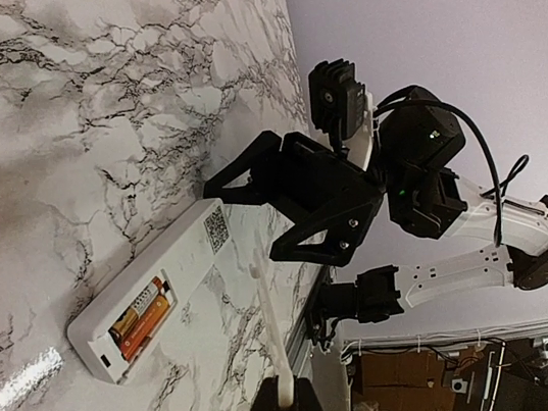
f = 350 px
Tell me how far into the scene the surface at (495, 252) sits, measured from the camera. Measure in inches. Round it. -> Around 18 in.
Depth comparison between the surface at (180, 164) and the surface at (505, 130): which is farther? -> The surface at (505, 130).
How much distance separates the camera from the surface at (456, 225), in inches? Round it. -> Around 13 in.
Tell me which of the surface at (195, 236) and the surface at (395, 153) sits nearer to the lens. -> The surface at (195, 236).
Estimate the distance between the camera and the surface at (200, 234). Measure in inches. Round it. -> Around 8 in.
Based on this photo, what's the distance between the surface at (495, 252) and the surface at (195, 236), in inches? Round it. -> Around 18 in.
